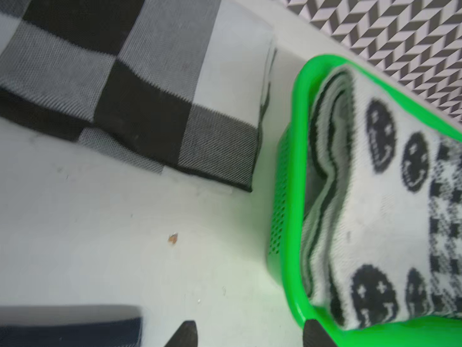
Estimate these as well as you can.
Q: Need the vertical delta between the gripper's pointing axis and the green basket @ 428,331 in tool coordinates. No need to be exact.
A: Down 14 cm
Q: From the wrist camera view, is the green basket @ 428,331 on the gripper's left side? True or false?
A: False
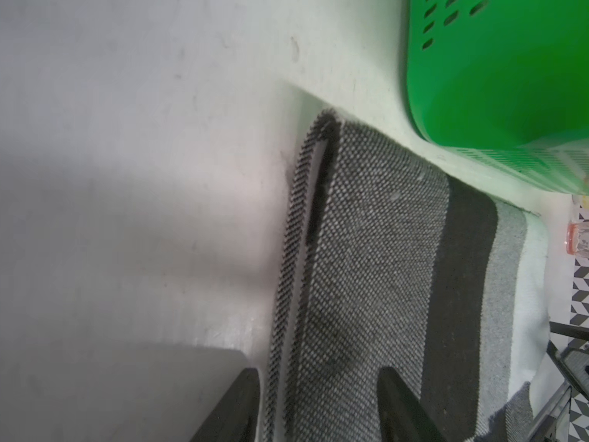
Q: Need the vertical delta between the gripper's pointing axis and the green basket @ 530,57 in tool coordinates. No need to be exact.
A: Up 10 cm
Q: From the wrist camera view, is the green basket @ 530,57 on the gripper's left side? True or false?
A: False
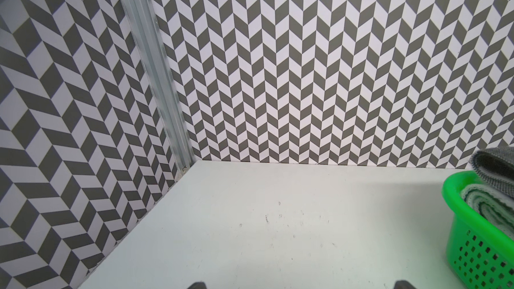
Q: From the wrist camera view, is the green basket @ 504,276 on the gripper's left side? True or false?
A: False
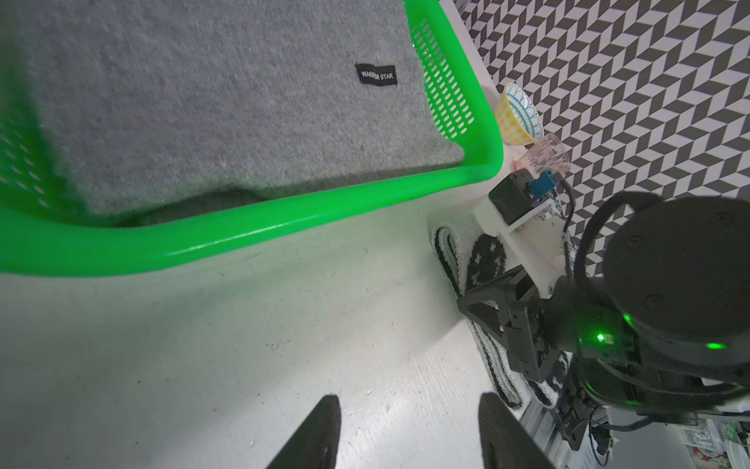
Q: From the wrist camera view, is the green basket @ 79,249 on the gripper's left side? True or false?
A: True
